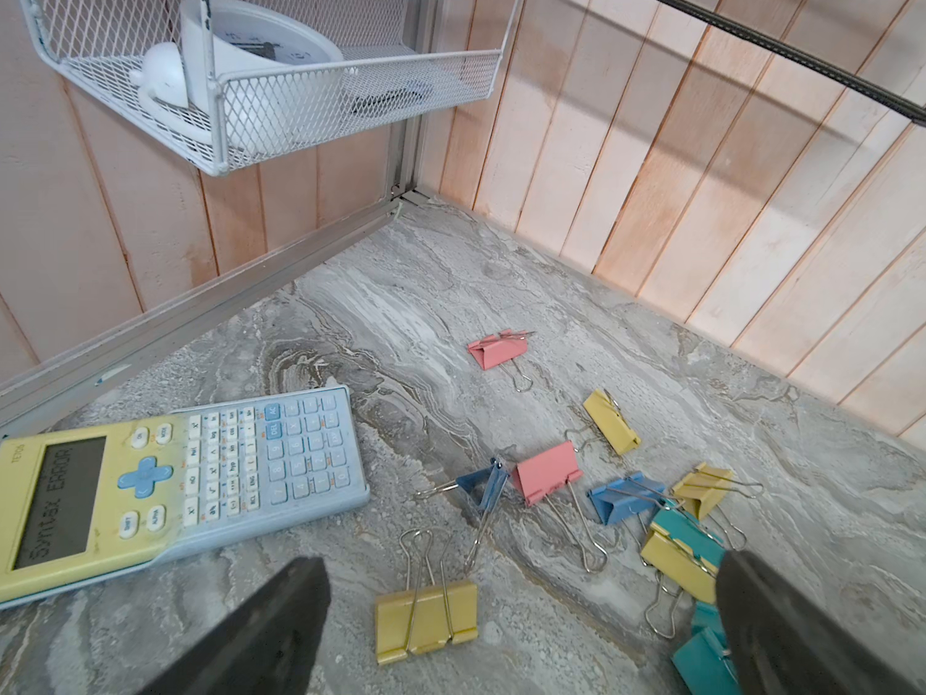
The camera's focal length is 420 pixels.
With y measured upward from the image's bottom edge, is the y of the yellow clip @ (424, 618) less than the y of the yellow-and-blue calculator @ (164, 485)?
yes

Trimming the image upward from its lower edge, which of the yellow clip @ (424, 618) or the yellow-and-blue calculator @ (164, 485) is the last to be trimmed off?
the yellow-and-blue calculator

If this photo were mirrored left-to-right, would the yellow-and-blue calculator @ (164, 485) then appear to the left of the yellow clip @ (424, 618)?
no

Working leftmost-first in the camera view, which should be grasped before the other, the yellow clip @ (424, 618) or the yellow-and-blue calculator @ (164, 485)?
the yellow-and-blue calculator

